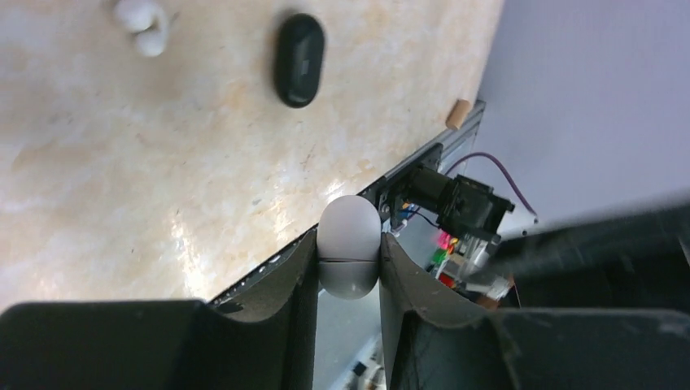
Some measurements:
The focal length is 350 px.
Q: Let me know the length of the seemingly closed white charging case @ (349, 231).
A: 3.8 centimeters
Q: Jaw opening for the seemingly closed white charging case @ (349, 231)?
A: 2.2 centimeters
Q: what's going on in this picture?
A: a dark gripper is holding a smooth white rounded object with a seam, near the edge of a pale marbled table with a couple of small items on it.
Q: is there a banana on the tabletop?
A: no, there's no banana there
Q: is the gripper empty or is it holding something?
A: it's holding something.
